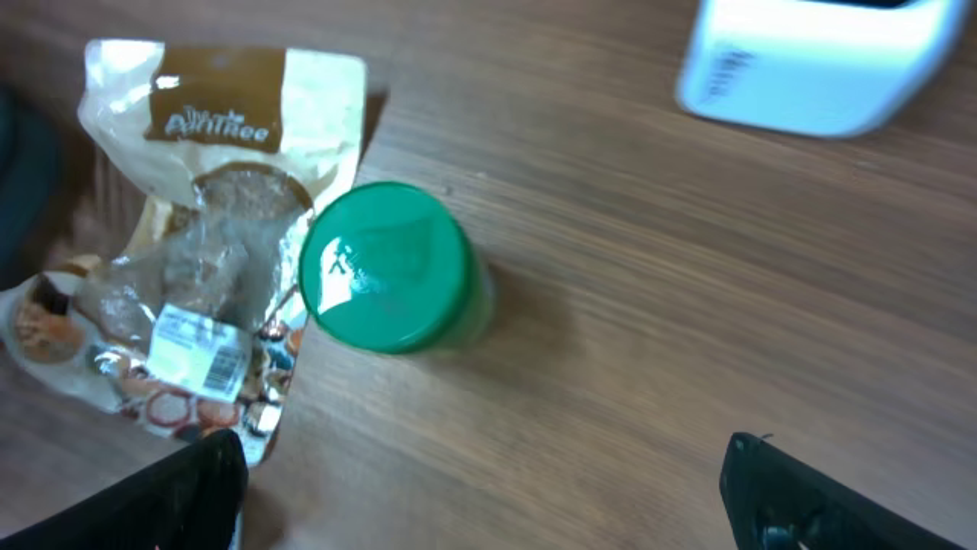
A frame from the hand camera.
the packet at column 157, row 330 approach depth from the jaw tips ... 14.2cm
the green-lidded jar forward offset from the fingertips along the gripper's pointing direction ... 9.3cm
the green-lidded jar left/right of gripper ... left
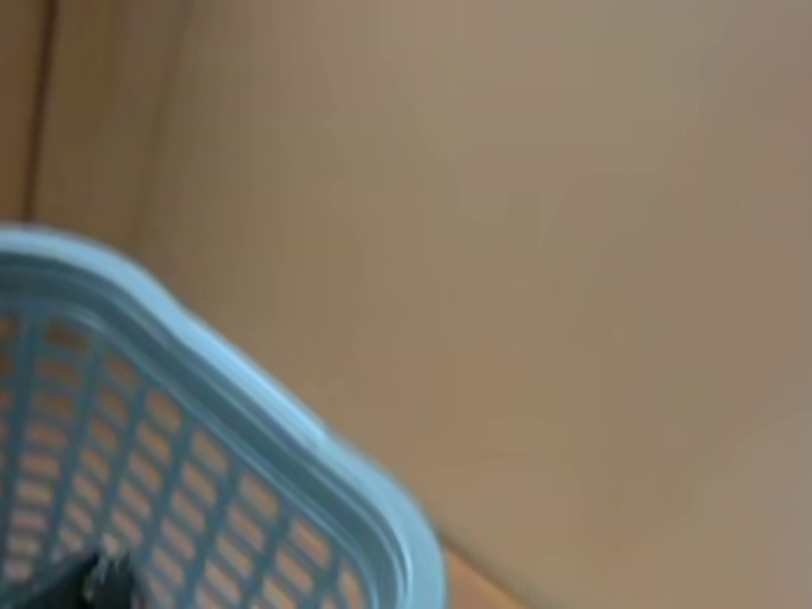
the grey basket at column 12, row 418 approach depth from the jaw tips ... 28.4cm
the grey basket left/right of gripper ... left
